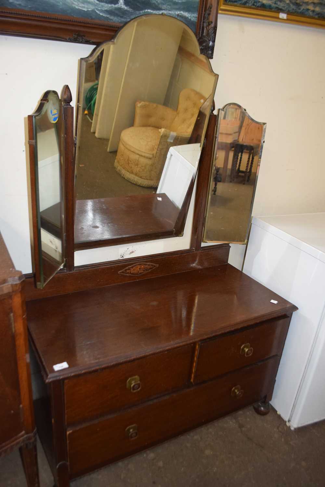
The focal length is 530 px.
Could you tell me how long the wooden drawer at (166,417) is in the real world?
About 2.7 ft.
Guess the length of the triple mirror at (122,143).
About 3.4 ft.
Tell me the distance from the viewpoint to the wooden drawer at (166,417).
About 6.4 ft.
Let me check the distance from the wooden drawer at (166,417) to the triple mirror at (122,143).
About 3.3 ft.
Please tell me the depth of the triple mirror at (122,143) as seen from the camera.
About 6.1 ft.
